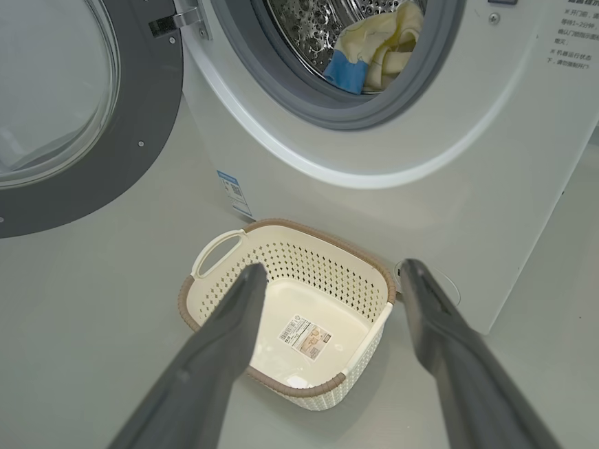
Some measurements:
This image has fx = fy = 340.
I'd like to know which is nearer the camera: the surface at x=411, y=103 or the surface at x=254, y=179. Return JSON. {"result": "surface at x=411, y=103"}
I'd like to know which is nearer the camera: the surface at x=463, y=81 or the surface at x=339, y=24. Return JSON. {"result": "surface at x=463, y=81"}
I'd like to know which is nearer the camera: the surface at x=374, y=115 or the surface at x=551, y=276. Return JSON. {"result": "surface at x=374, y=115"}
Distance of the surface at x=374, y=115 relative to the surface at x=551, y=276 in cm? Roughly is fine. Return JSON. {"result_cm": 46}
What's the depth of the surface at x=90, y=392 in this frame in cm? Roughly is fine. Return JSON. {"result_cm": 58}
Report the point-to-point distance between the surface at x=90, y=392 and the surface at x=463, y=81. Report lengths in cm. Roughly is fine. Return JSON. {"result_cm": 70}
